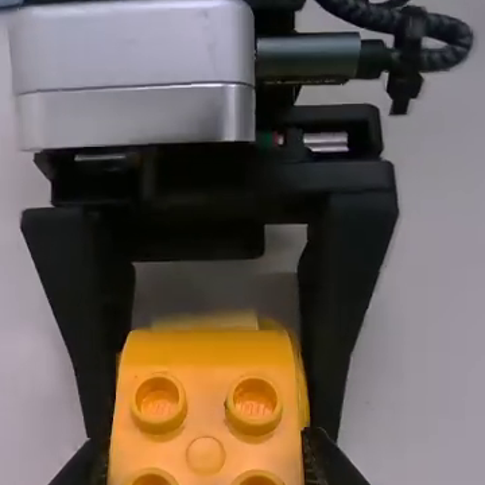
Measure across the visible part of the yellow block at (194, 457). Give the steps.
True size ≈ 3.1 cm
Edges: (111, 457), (301, 457)
Size in the image = 301 - 111 = 190 px
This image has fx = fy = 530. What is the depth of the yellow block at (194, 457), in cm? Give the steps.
Distance = focal length × true size / size in the image = 530 × 3.1 / 190 = 8.6 cm
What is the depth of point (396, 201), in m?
0.138
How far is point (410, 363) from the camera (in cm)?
18.6
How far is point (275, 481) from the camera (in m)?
0.079
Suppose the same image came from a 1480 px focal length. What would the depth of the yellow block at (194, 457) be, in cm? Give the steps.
Distance = focal length × true size / size in the image = 1480 × 3.1 / 190 = 24.1 cm
